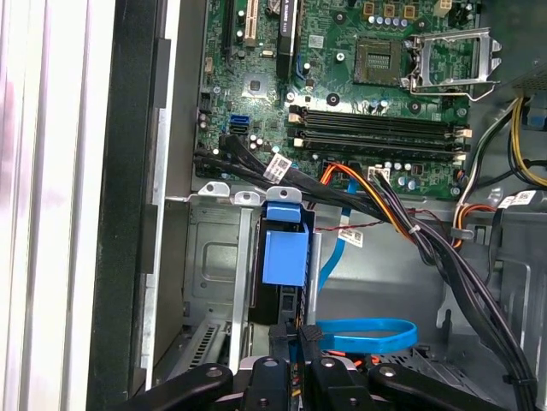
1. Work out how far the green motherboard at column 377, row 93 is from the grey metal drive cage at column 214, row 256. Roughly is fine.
~8 inches
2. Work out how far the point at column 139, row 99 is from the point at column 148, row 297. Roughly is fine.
~4 inches
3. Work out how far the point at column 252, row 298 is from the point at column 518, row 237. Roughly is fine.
~8 inches
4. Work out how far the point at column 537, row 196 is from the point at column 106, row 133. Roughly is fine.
~11 inches
